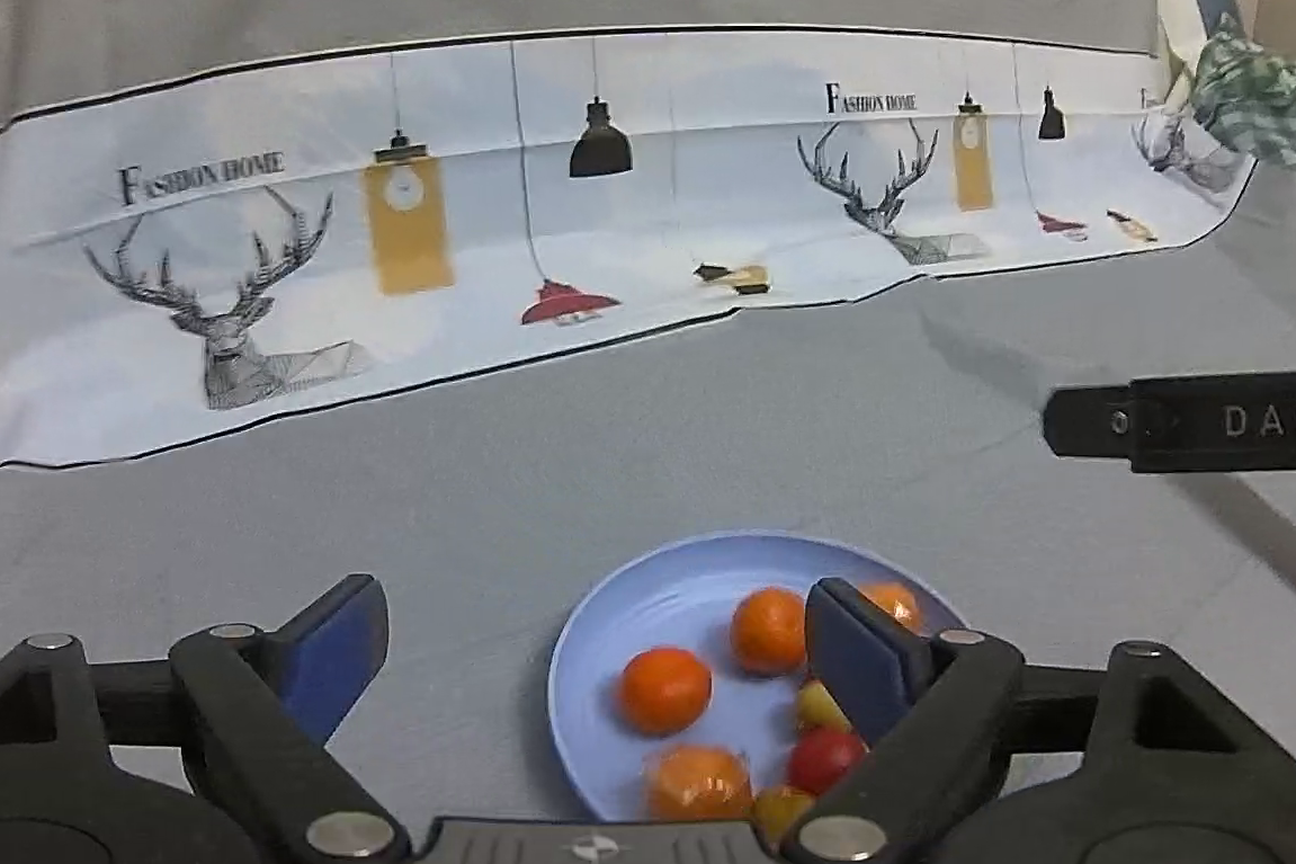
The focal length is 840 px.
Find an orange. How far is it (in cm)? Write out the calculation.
Position in the image: (664, 689)
Edges: (617, 691), (711, 691)
Apparent size = 711 − 617 = 94 px
Actual size ≈ 4.0 cm
Depth = focal length × actual size / apparent size = 840 × 4.0 / 94 = 35.7 cm
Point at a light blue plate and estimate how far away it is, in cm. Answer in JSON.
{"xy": [670, 598], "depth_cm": 40.2}
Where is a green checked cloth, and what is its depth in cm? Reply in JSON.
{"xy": [1258, 100], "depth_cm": 92.1}
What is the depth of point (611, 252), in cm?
71.6
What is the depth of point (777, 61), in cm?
73.4
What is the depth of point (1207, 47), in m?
1.011
